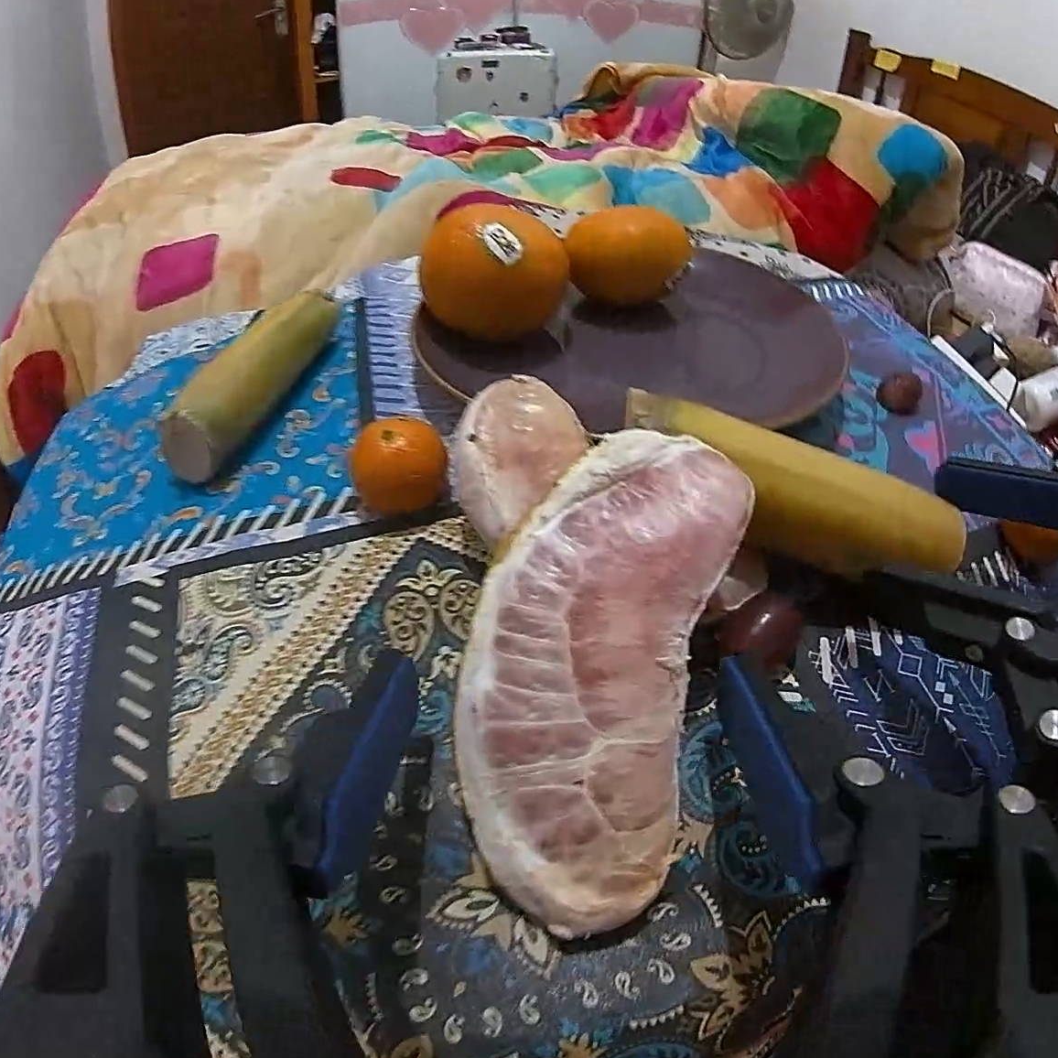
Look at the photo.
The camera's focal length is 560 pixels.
Operator: 0.03 meters of clearance, enough for the peeled pink pomelo segment near 594,657? True or false?
Robot: False
Operator: Camera-to-peeled pink pomelo segment near 594,657 range?
Robot: The camera sees the peeled pink pomelo segment near 594,657 at a depth of 0.111 meters.
Operator: Estimate the real-world distance between the peeled pink pomelo segment near 594,657 and the small mandarin near 398,464.
Robot: The estimated distance from the small mandarin near 398,464 to the peeled pink pomelo segment near 594,657 is 0.094 meters.
